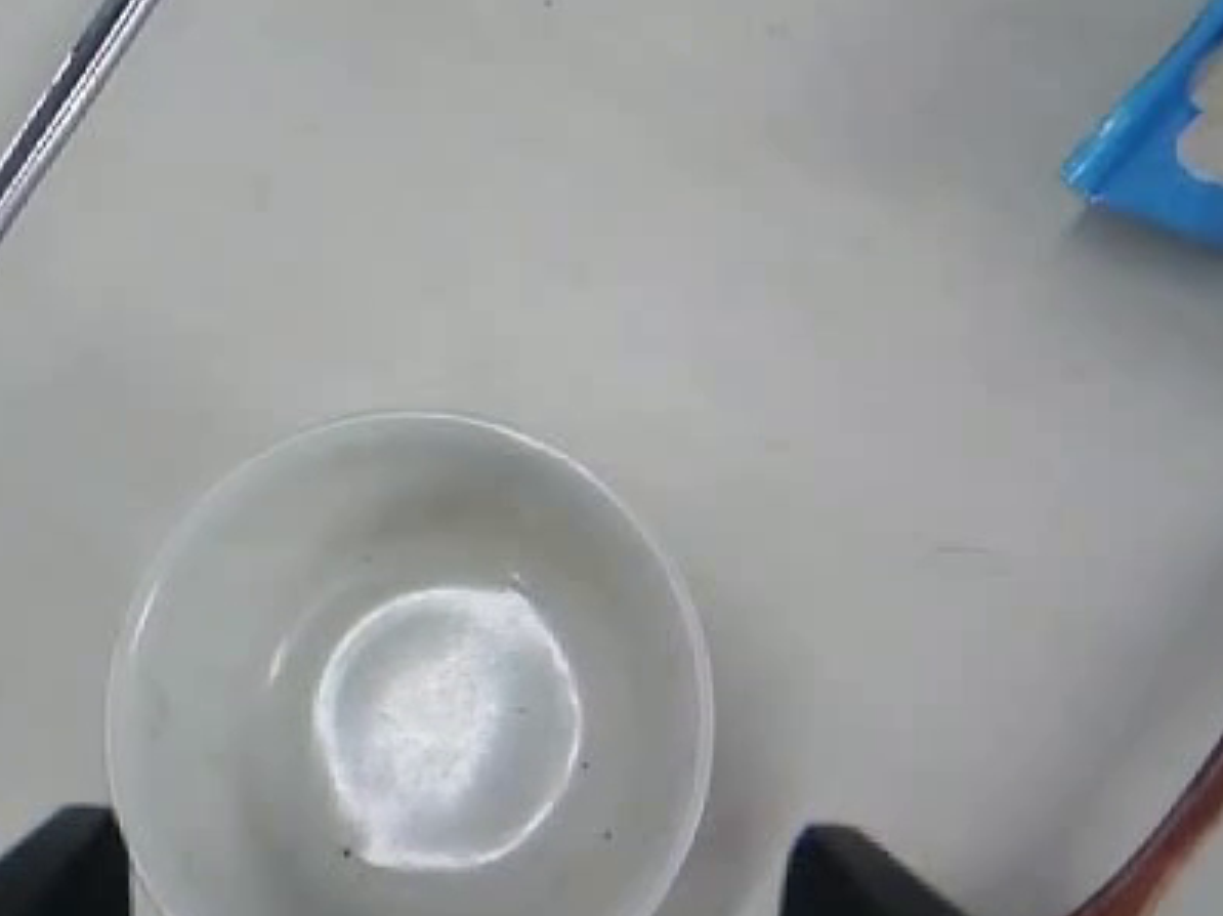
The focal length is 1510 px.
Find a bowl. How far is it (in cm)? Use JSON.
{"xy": [413, 726], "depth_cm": 35.2}
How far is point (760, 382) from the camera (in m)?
0.356
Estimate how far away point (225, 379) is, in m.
0.388
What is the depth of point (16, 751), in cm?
38.2
